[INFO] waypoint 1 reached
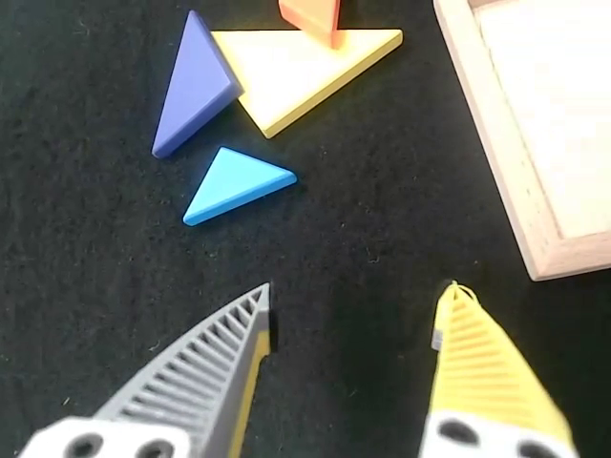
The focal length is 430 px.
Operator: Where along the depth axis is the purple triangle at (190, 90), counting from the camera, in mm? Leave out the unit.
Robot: 184
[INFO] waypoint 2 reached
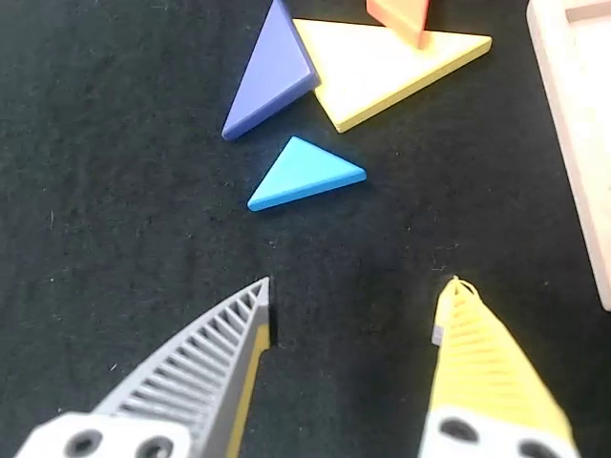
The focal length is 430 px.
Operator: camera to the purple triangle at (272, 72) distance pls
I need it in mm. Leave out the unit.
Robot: 183
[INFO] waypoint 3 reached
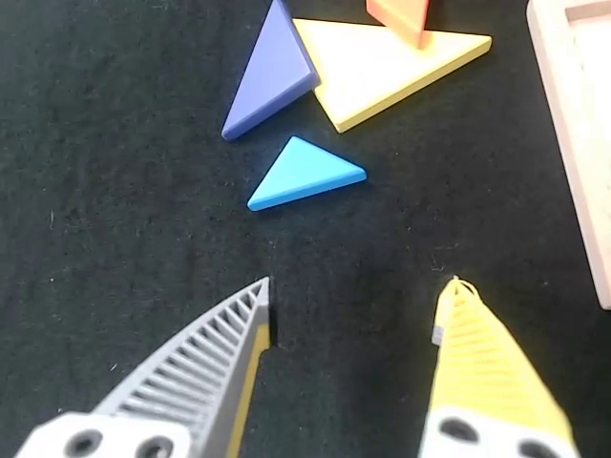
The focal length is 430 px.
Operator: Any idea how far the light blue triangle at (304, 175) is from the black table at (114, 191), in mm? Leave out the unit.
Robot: 93
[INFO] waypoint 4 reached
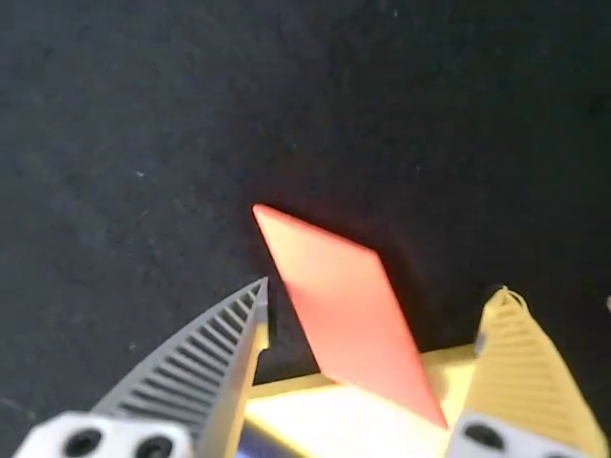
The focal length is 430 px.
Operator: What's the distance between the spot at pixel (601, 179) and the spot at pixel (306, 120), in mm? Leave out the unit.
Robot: 69
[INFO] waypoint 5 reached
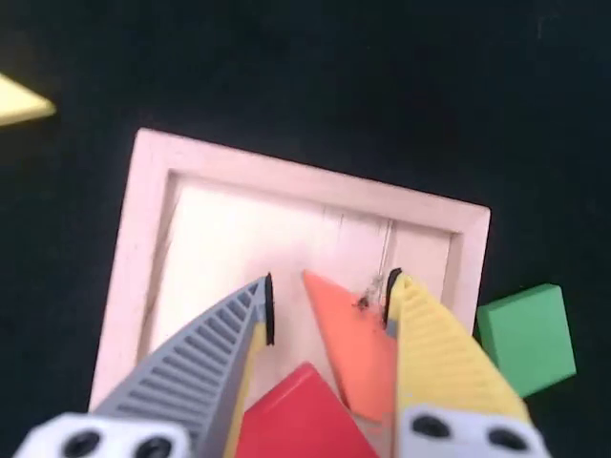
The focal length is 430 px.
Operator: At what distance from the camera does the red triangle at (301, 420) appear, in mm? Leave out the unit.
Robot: 139
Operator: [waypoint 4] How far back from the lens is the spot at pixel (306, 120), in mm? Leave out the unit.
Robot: 106
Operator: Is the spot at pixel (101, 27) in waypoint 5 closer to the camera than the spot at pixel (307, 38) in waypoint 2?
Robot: Yes
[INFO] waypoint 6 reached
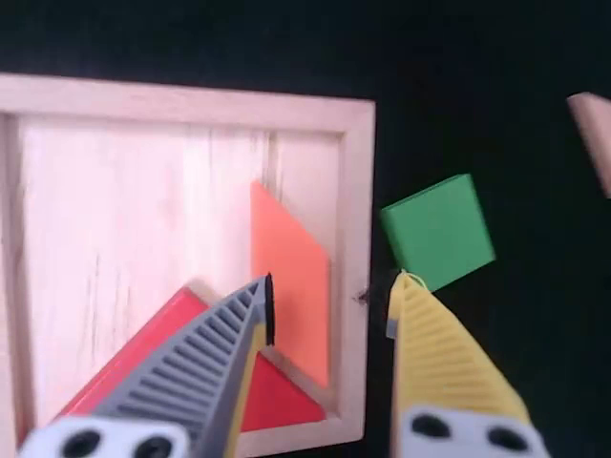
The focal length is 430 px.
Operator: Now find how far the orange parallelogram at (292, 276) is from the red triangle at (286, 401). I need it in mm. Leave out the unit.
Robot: 44
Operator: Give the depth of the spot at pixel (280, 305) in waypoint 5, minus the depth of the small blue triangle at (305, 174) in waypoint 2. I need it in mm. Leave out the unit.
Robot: -26
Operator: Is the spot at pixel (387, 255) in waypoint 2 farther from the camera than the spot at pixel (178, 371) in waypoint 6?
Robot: Yes
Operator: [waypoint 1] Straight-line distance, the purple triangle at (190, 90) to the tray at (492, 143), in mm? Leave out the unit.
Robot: 121
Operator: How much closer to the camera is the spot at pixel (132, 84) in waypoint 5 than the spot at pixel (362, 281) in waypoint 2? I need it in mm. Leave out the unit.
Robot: 28
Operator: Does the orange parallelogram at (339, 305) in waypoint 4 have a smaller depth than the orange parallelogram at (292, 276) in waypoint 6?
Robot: Yes
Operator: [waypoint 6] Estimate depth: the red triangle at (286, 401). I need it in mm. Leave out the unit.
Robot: 154
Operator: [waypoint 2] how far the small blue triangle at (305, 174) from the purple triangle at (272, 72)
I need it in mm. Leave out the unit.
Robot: 48
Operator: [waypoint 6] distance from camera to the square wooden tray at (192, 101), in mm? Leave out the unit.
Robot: 138
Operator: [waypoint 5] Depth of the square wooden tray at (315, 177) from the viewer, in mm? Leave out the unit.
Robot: 145
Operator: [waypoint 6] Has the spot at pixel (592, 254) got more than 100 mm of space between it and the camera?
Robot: Yes
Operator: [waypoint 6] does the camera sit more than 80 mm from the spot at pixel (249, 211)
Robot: Yes
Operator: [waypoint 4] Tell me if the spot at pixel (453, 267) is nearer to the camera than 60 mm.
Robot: No
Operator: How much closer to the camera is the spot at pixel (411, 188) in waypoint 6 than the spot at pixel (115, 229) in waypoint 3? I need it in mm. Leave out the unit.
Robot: 29
